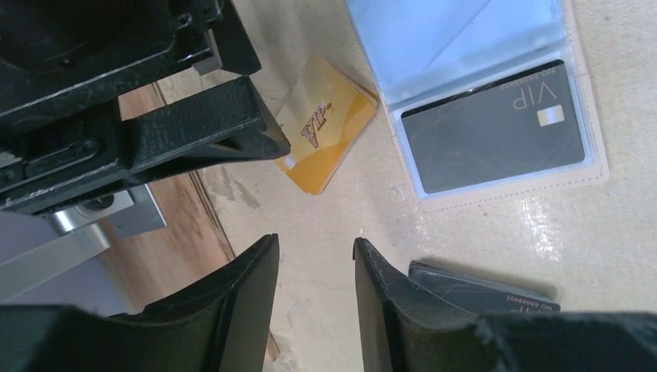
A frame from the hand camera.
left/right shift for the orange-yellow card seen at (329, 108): Right by 0.6 centimetres.
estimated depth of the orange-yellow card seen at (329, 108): 22.1 centimetres.
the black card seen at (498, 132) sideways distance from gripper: Right by 10.1 centimetres.
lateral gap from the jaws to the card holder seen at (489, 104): Right by 9.4 centimetres.
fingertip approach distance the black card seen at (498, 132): 6.7 centimetres.
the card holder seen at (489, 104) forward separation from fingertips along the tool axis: 7.6 centimetres.
